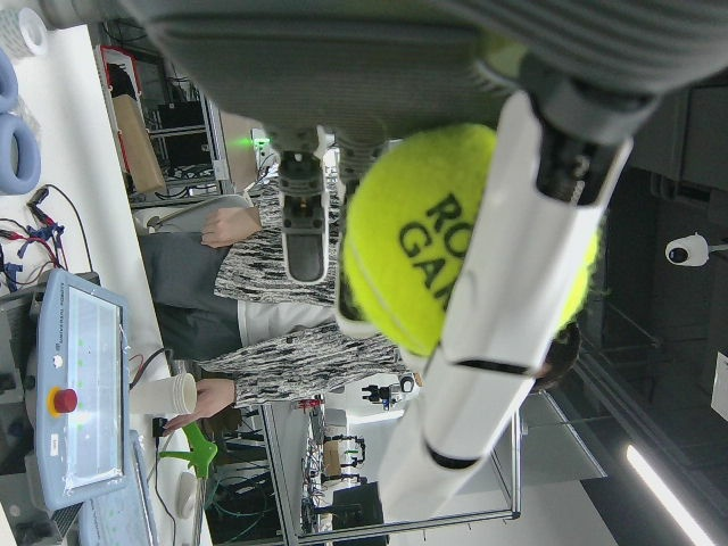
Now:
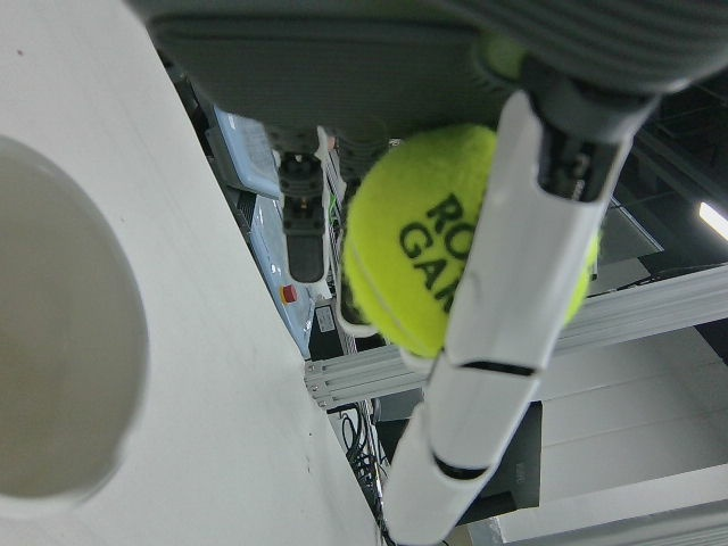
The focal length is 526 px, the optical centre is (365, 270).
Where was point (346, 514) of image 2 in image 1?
out of view
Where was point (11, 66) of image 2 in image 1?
out of view
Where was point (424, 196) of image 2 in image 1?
moved
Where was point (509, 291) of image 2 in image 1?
moved
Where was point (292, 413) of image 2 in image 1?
out of view
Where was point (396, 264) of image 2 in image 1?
moved
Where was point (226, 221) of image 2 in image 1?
out of view
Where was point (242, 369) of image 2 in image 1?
out of view
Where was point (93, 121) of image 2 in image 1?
out of view
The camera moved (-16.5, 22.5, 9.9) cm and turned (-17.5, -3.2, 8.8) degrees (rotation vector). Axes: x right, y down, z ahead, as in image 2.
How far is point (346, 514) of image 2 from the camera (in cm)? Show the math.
In image 1: out of view, so can't triangulate
Depth by eye ≈ 73.5 cm
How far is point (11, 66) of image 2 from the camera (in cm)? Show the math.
In image 1: out of view, so can't triangulate
Depth by eye ≈ 27.9 cm
